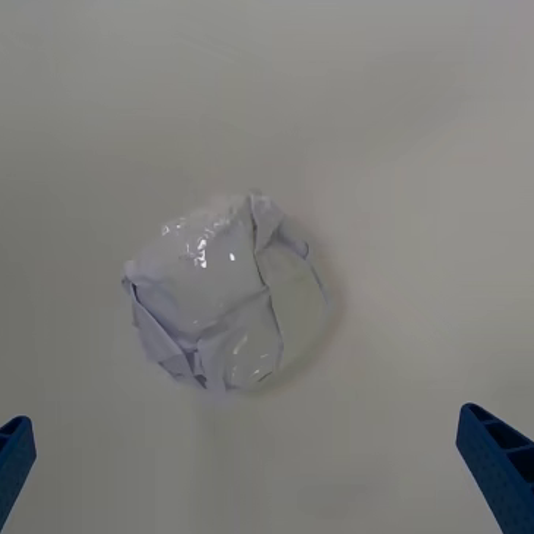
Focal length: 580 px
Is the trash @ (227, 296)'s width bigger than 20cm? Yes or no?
no
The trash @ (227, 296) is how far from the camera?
approx. 20.0cm
